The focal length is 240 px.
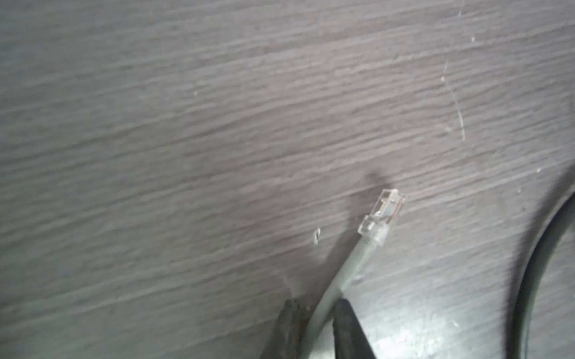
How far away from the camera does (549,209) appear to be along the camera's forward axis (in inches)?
4.01

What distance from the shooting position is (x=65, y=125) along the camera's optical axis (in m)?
0.099

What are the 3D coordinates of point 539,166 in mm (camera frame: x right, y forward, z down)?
(124, 102, -6)

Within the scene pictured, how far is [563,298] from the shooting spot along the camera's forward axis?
10.1cm

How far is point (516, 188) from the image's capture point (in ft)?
0.333

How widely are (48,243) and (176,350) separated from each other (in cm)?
6.0

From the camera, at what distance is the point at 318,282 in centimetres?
9.9

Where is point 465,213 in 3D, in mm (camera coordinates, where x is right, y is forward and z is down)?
(83, 101, 15)

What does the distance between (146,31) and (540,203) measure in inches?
7.48

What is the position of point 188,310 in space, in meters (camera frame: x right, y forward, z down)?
(-0.038, 0.099, 0.049)

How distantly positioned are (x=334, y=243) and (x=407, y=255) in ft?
0.111

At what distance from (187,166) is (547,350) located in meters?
0.185

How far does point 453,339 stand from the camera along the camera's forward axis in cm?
10.0

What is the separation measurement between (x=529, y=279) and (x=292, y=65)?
140mm

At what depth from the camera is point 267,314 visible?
0.099 metres

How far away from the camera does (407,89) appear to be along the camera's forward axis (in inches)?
3.99

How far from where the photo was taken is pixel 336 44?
10.1 cm

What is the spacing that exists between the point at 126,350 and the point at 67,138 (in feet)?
0.256
